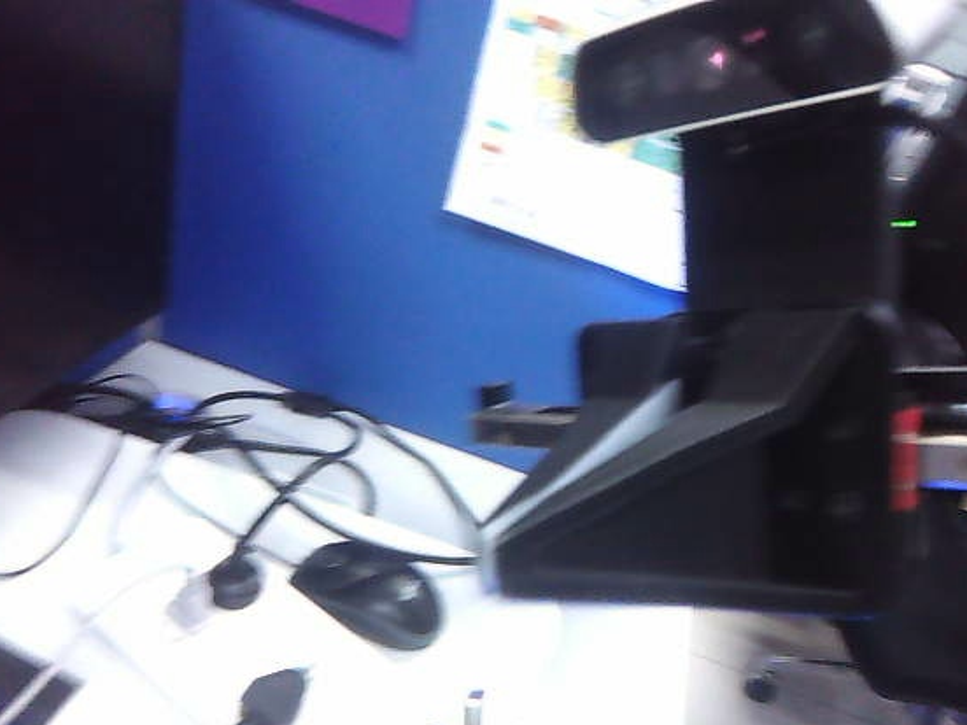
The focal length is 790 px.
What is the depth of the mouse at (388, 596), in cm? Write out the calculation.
Physical size ≈ 10.1 cm
Edge pixels: (303, 562), (443, 618)
Size in pixels = √((443 - 303)² + (618 - 562)²) = 151 px
Distance = focal length · physical size / size in pixels = 790 · 10.1 / 151 = 52.8 cm
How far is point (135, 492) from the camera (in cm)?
57.9
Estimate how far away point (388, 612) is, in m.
0.517
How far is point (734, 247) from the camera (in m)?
0.188
